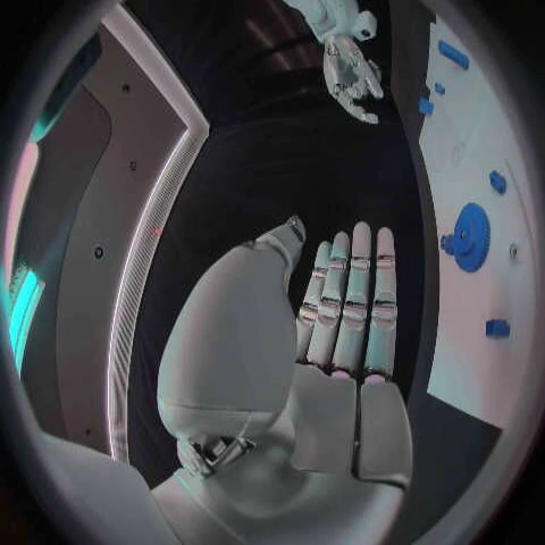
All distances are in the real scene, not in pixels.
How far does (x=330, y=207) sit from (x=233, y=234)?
1.733ft

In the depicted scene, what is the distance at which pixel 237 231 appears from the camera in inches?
32.67

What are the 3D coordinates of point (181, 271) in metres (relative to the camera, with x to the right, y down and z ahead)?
(-0.635, -0.008, 0.940)

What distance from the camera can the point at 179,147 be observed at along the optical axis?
1.234 metres

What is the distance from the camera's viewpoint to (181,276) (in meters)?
0.929

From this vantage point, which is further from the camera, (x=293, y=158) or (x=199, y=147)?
(x=199, y=147)

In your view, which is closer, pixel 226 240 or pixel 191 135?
pixel 226 240

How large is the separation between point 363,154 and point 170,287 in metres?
1.399

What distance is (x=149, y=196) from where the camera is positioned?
1095mm

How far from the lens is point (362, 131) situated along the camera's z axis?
707 mm

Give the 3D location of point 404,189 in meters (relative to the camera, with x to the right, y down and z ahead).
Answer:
(0.620, -0.320, 0.529)

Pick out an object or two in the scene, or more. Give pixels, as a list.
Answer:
- gear (469, 237)

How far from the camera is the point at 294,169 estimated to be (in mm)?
802

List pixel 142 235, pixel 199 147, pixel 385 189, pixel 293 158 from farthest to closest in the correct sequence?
pixel 199 147 → pixel 142 235 → pixel 293 158 → pixel 385 189

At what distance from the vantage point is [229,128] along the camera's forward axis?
4.230ft

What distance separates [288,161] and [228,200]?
42.7 centimetres

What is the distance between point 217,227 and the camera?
0.905 metres

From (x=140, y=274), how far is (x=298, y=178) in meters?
1.451
